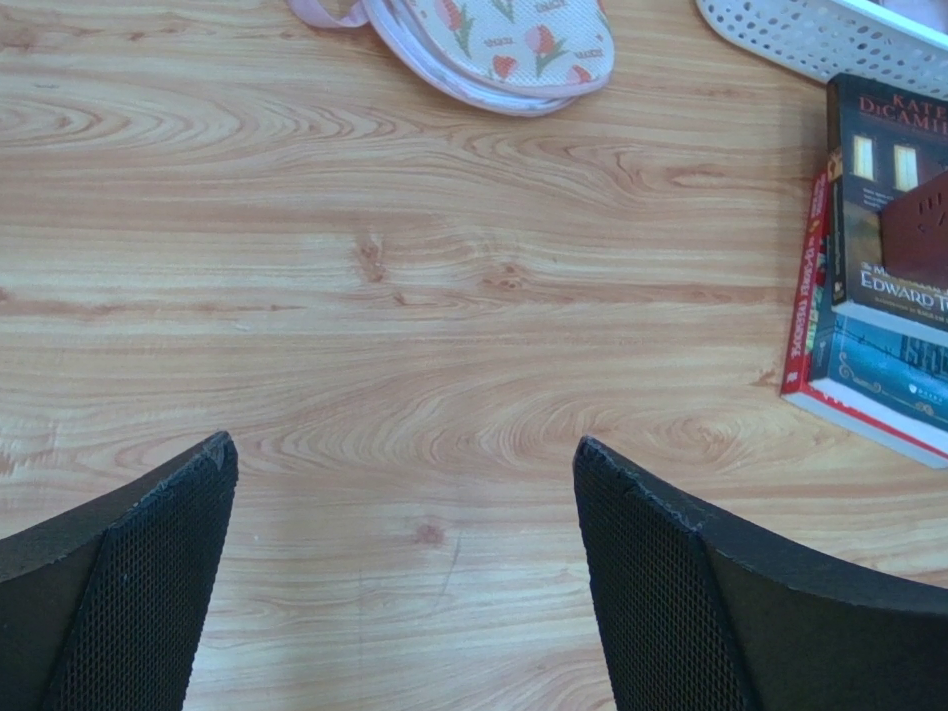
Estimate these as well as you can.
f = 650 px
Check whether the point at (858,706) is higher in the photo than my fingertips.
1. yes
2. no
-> 2
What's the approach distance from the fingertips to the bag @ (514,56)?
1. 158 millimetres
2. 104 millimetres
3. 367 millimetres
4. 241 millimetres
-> 3
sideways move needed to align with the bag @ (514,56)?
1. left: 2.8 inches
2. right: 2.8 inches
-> 2
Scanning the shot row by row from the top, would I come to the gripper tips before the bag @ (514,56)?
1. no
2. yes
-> 1
